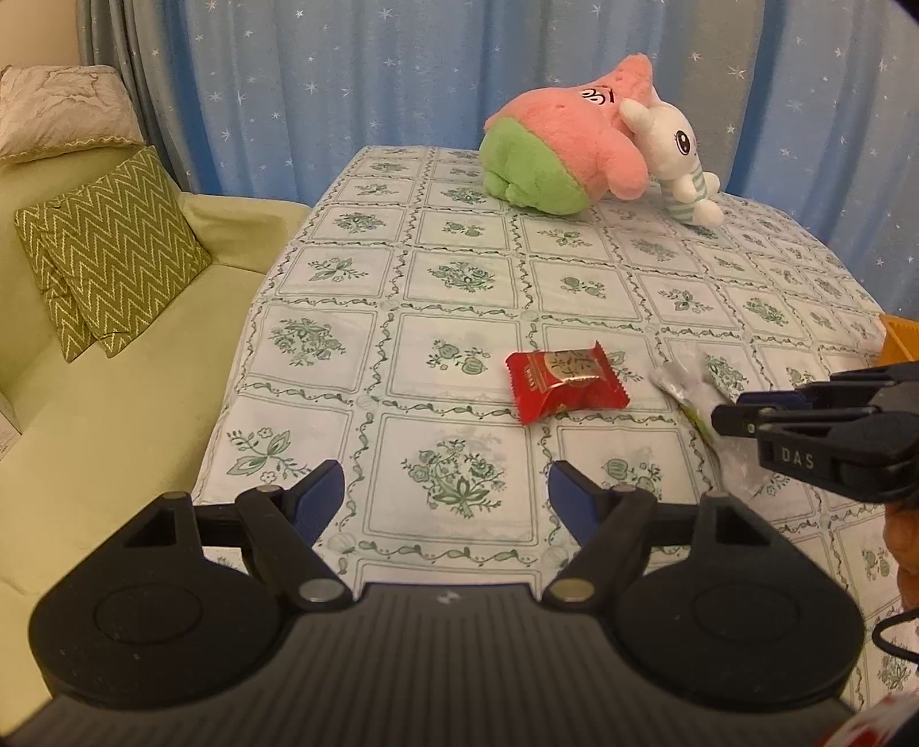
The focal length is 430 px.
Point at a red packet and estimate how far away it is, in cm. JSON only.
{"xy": [550, 382], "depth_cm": 23.5}
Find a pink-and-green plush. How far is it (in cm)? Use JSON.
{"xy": [556, 149], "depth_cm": 37.0}
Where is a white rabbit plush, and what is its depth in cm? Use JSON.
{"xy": [665, 138], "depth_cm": 38.3}
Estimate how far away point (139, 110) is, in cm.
75.1
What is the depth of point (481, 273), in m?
0.344
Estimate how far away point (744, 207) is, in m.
0.571
